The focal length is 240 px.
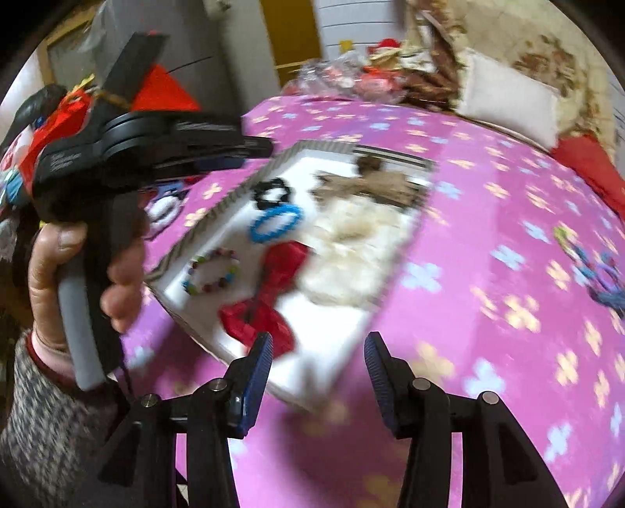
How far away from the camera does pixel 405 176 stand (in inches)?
9.14

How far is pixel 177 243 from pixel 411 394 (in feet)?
0.899

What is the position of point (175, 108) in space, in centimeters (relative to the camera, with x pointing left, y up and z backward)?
(24.4, 29.7, -29.3)

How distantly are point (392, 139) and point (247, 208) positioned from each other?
0.316 m

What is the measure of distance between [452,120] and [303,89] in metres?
0.521

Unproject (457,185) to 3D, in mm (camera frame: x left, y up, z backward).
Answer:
(-212, 136, -293)

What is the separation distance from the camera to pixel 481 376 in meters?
0.150

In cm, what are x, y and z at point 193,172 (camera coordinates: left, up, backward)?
(9.9, 8.6, -16.6)

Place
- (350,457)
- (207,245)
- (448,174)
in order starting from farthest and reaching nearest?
(448,174), (207,245), (350,457)

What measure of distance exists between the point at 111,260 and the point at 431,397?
16.2 cm

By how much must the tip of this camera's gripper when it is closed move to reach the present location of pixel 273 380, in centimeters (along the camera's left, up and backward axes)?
(3.4, -4.7, -5.0)

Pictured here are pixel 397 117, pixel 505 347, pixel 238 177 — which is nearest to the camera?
pixel 505 347

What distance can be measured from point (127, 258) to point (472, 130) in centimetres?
69.7

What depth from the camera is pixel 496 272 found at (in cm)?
20.1

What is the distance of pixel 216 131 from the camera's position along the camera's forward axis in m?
0.101

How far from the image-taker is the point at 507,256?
21.0cm

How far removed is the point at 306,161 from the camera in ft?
1.224

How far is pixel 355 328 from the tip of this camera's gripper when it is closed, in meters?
0.072

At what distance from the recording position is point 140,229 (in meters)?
0.112

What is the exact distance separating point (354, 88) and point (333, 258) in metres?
0.855

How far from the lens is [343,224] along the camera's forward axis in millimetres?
226

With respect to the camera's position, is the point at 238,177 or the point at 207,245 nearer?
the point at 207,245

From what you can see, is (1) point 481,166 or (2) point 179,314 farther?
(1) point 481,166

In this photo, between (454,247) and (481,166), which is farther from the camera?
(481,166)

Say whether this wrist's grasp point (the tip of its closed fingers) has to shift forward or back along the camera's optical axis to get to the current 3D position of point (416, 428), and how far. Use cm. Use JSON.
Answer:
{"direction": "back", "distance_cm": 6.8}

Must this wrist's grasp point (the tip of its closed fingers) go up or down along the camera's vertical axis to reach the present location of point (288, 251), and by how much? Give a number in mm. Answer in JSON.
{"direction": "up", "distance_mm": 58}

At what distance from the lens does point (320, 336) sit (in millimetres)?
194
